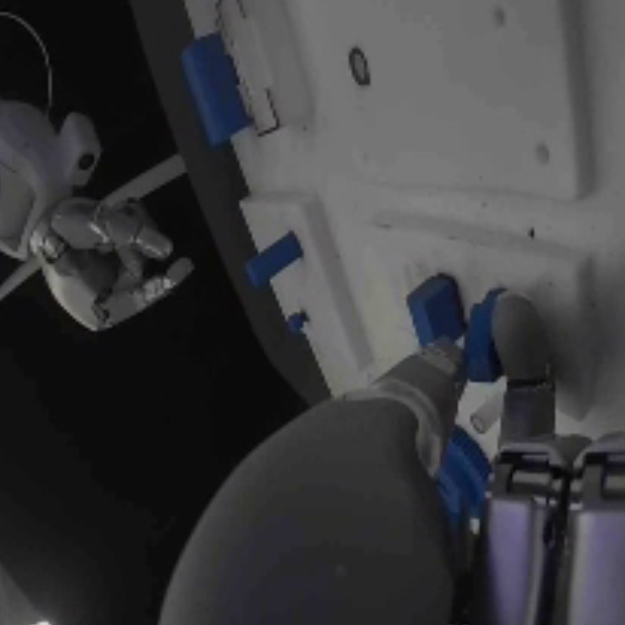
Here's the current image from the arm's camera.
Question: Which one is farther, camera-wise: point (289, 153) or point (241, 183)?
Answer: point (241, 183)

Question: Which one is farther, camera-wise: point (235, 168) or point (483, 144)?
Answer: point (235, 168)

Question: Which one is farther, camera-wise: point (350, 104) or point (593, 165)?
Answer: point (350, 104)

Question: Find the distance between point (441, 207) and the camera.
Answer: about 157 millimeters

